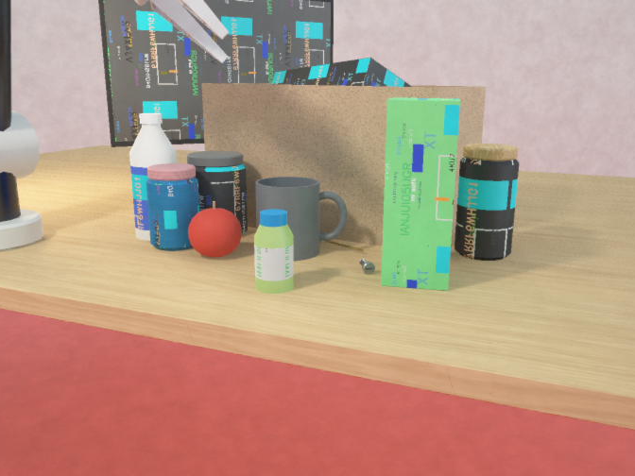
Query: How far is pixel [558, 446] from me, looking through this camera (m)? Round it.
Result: The camera is 1.47 m from pixel [558, 446].
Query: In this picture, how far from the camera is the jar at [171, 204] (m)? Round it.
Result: Close to 0.79 m.
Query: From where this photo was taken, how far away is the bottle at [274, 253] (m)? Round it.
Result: Close to 0.64 m.
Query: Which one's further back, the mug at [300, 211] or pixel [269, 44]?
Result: My answer is pixel [269, 44].
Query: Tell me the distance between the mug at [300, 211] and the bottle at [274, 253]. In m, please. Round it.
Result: 0.13 m
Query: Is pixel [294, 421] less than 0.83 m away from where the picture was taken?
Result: No
